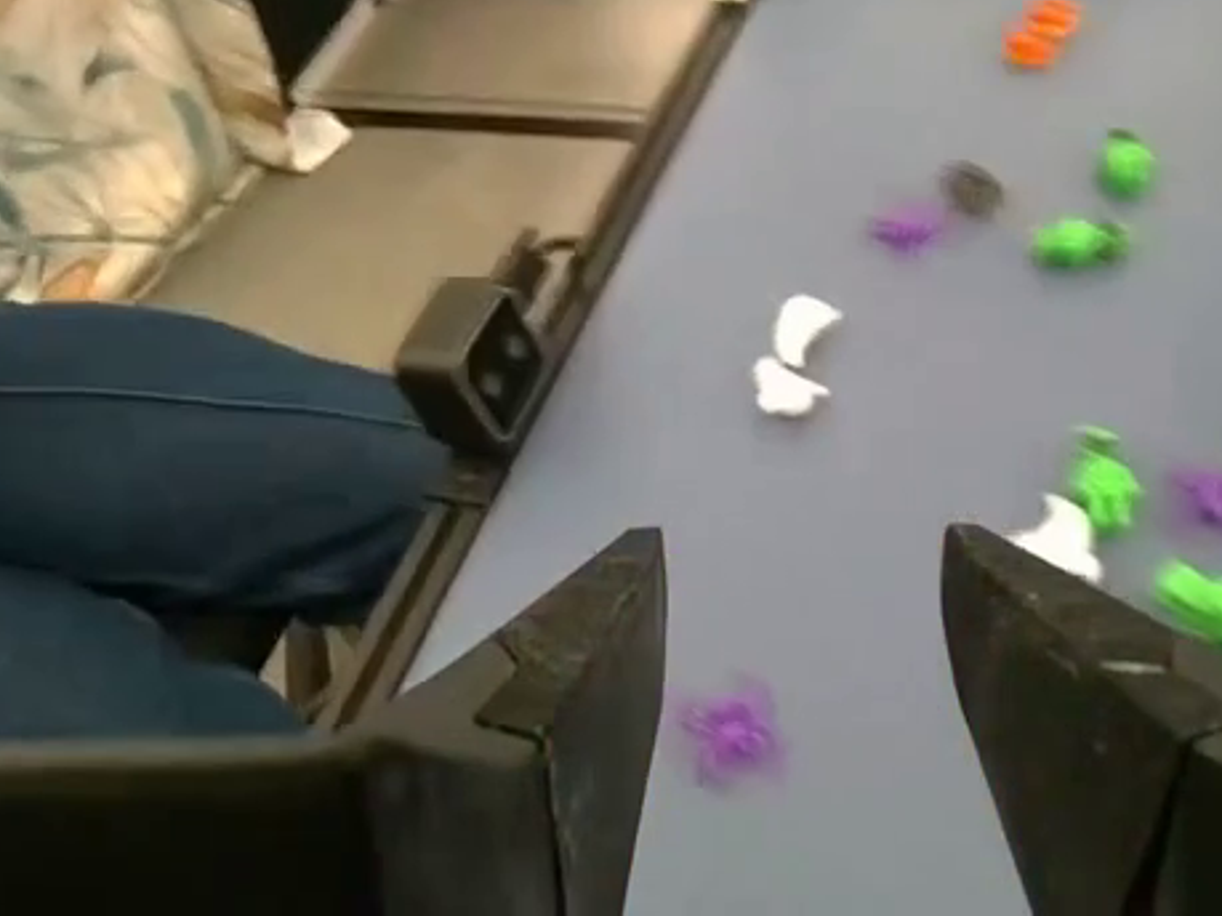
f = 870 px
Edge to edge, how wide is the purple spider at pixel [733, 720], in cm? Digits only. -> 2.3
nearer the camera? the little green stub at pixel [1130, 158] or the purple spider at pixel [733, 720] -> purple spider
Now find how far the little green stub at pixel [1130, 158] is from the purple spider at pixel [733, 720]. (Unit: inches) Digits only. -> 11.0
